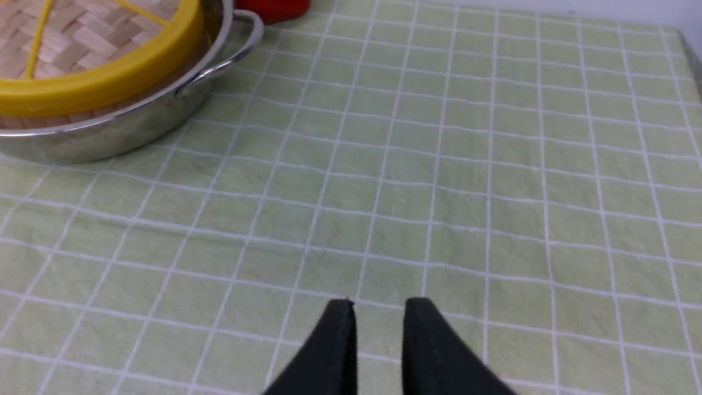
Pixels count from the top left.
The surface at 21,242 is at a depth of 0.398 m.
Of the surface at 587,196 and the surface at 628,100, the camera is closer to the surface at 587,196.
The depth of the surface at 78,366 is 0.341 m.
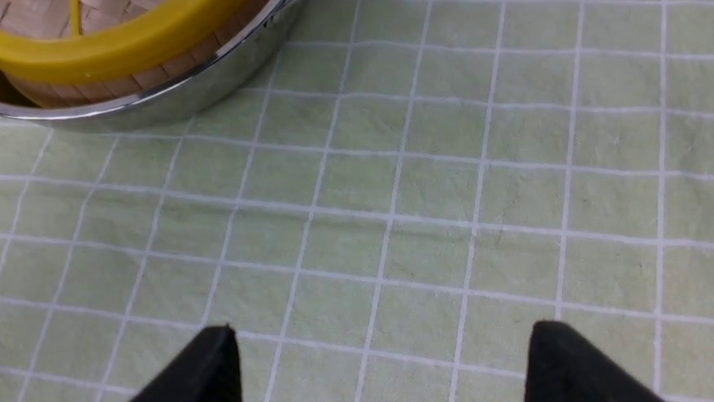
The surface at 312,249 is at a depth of 0.431 m.
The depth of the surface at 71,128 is 0.468 m.
